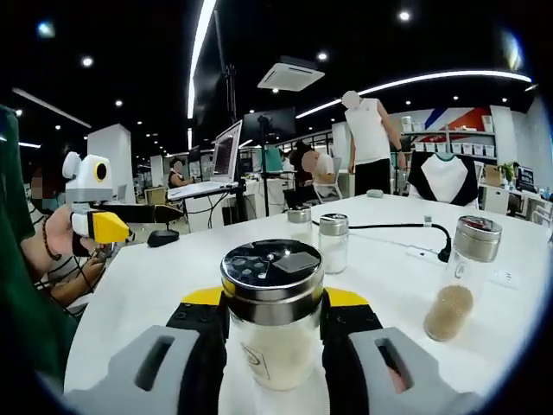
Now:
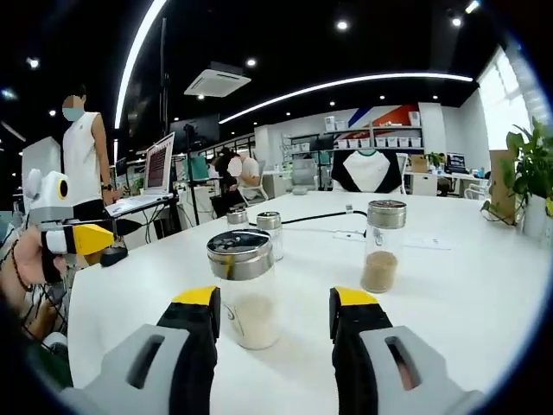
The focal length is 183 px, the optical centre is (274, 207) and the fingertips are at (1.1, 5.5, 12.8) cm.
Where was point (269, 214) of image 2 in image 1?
[335, 217]
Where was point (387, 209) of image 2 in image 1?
[480, 232]
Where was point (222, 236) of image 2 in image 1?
[245, 252]
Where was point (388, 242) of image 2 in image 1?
[469, 275]
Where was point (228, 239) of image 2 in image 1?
[256, 257]
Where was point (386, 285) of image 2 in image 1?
[452, 332]
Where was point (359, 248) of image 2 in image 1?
[431, 273]
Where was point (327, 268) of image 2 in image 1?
[393, 294]
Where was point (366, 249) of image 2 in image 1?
[443, 280]
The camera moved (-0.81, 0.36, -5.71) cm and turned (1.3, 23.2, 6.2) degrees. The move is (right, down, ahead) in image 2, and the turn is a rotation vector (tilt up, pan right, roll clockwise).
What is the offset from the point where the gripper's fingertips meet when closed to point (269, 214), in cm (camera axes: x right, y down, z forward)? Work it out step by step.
Match in image 1: (335, 217)
Lens distortion: small
Without the rotation = (335, 217) rotated by (-1.3, -23.2, -6.2) degrees = (260, 218)
Shift in x = 260 - 269 = -9 px, too small to triangulate
Depth by eye ~ 32.7 cm
Right of the camera = (x - centre x) * depth / focal length = (269 - 274) * 32.7 / 183 = -0.9 cm
Down from the camera = (y - centre y) * depth / focal length = (214 - 207) * 32.7 / 183 = 1.3 cm
From the fingertips = (right, down, depth) - fingertips = (-0.9, 1.3, 32.7) - (1.1, 5.5, 12.8) = (-2.0, -4.2, 19.9) cm
Would closing now pinch that exact spot? no
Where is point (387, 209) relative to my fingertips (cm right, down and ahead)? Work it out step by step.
Match in image 1: (480, 232)
Lens distortion: too large to triangulate
Depth by eye ~ 18.3 cm
Right of the camera ~ 13.1 cm
Down from the camera ~ 0.2 cm
From the fingertips = (right, down, depth) - fingertips = (13.1, 0.2, 18.3) - (1.1, 5.5, 12.8) = (12.0, -5.3, 5.5) cm
Would closing now pinch that exact spot? no
